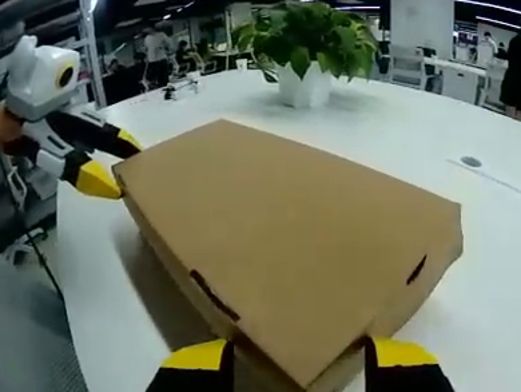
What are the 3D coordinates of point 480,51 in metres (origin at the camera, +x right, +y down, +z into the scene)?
(3.897, -2.831, 3.507)

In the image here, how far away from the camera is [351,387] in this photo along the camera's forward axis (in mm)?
148

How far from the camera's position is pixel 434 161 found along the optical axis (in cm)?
40.5

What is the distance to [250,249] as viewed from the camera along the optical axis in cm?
13.9

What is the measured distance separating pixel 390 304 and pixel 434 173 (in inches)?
13.77

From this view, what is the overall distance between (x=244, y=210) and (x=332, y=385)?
0.11 metres

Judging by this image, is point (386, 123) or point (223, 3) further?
point (223, 3)

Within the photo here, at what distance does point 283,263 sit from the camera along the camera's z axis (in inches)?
5.02

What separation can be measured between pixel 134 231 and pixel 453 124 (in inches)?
27.86

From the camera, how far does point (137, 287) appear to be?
0.830 ft

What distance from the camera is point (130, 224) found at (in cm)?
34.9

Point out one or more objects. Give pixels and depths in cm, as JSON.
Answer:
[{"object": "potted green plant", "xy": [306, 43], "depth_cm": 58.7}, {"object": "small round port", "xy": [472, 161], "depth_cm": 39.6}]

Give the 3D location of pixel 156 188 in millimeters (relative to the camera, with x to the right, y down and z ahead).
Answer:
(-82, -7, 212)

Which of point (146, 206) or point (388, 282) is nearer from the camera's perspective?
point (388, 282)

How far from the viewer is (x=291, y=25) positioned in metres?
0.56

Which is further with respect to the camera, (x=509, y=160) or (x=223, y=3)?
(x=223, y=3)

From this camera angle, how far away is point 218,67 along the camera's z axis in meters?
5.59

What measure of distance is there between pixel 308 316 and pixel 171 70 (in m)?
6.71
